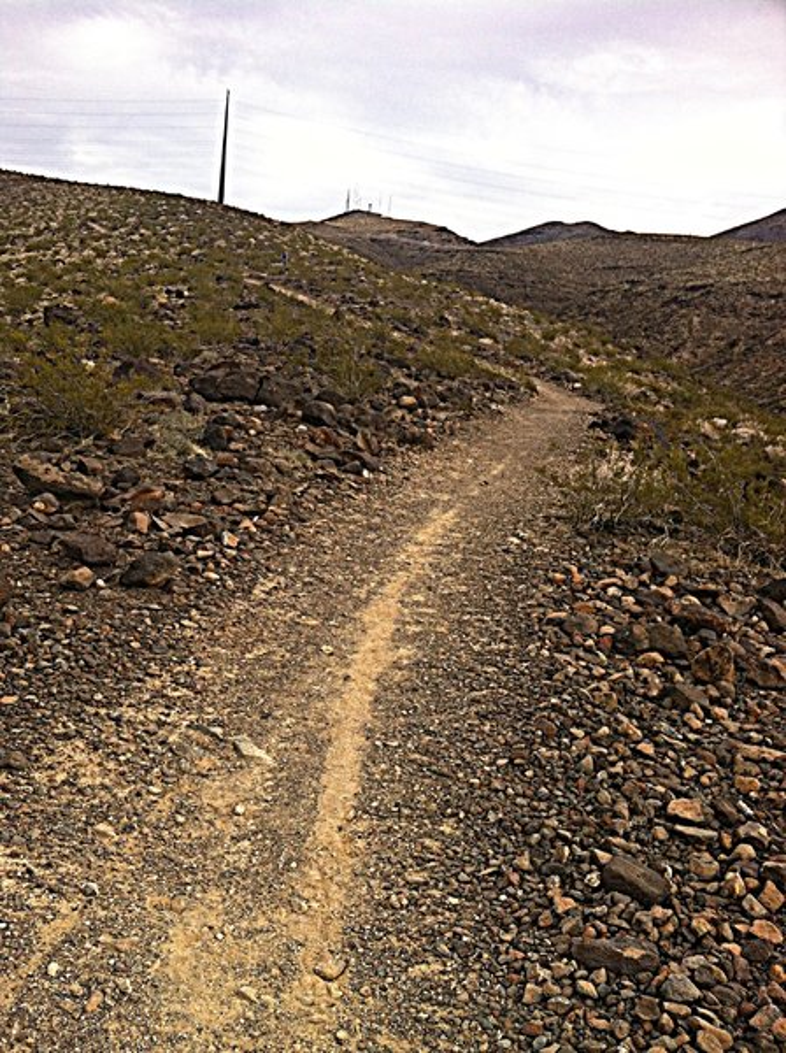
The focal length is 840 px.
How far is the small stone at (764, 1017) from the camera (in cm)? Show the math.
Edges: (753, 1028), (778, 1008)
Real size ≈ 14.2 cm
Apparent size = √((778 − 753)² + (1028 − 1008)²) = 32 px
Depth = focal length × real size / apparent size = 840 × 14.2 / 32 = 372.8 cm
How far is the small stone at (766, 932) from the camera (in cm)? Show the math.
Edges: (751, 925), (783, 939)
Real size ≈ 17.4 cm
Apparent size = √((783 − 751)² + (939 − 925)²) = 35 px
Depth = focal length × real size / apparent size = 840 × 17.4 / 35 = 417.6 cm
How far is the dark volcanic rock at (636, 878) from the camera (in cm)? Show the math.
Edges: (602, 866), (670, 895)
Real size ≈ 39.1 cm
Apparent size = √((670 − 602)² + (895 − 866)²) = 74 px
Depth = focal length × real size / apparent size = 840 × 39.1 / 74 = 443.8 cm
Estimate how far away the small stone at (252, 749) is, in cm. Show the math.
Edges: (232, 737), (269, 766)
Real size ≈ 30.4 cm
Apparent size = √((269 − 232)² + (766 − 737)²) = 47 px
Depth = focal length × real size / apparent size = 840 × 30.4 / 47 = 543.3 cm
